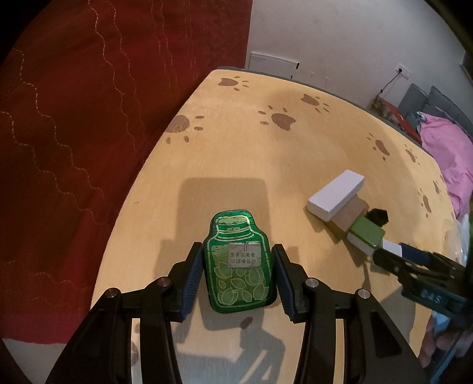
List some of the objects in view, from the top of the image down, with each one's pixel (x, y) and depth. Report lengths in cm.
- white rectangular block: [325, 204]; 17.1 cm
- small black object: [380, 217]; 16.9 cm
- brown block: [340, 224]; 17.0 cm
- green and white block: [364, 234]; 15.5 cm
- white rectangular block: [357, 242]; 16.1 cm

